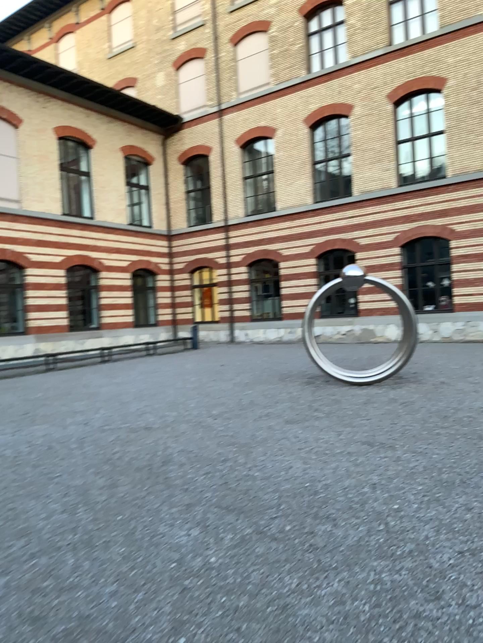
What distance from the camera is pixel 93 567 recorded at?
10.5 feet

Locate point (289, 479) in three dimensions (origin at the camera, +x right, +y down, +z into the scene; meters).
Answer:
(0.42, 1.41, 4.59)

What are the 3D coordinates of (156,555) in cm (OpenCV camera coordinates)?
(-52, 150, 333)

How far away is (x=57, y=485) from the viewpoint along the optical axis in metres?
4.75

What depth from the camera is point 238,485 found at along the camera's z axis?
4535 millimetres

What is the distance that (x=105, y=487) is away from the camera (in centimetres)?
462

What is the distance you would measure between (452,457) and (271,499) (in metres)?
1.75

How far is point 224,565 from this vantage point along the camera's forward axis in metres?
3.17

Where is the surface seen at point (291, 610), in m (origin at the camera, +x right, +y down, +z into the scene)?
(0.26, 1.48, 2.68)

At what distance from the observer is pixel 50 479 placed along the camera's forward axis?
4887mm

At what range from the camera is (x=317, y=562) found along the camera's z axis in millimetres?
3141

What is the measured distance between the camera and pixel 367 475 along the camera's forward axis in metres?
4.57

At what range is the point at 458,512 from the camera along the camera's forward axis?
144 inches

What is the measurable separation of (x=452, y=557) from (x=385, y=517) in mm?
656
